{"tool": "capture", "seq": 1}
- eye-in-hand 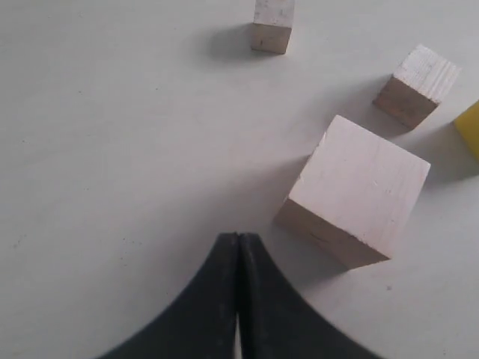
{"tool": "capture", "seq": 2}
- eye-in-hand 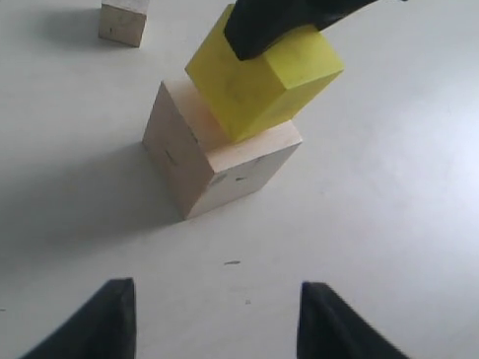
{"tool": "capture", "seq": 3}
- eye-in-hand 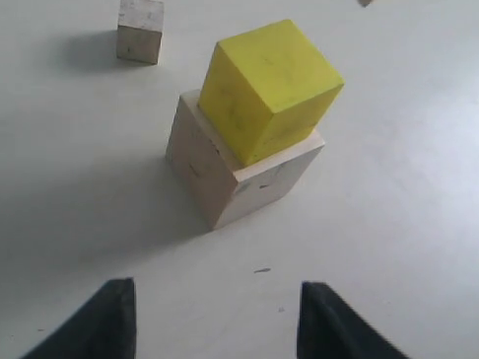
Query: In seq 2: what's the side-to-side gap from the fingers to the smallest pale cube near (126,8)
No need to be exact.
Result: 0.08 m left
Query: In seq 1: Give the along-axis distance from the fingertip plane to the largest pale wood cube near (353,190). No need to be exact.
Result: About 0.13 m
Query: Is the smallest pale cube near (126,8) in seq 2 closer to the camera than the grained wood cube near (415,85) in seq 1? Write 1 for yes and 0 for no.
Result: 0
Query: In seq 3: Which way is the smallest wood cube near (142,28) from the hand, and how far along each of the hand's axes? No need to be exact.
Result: 0.07 m left, then 0.05 m up, then 0.34 m forward
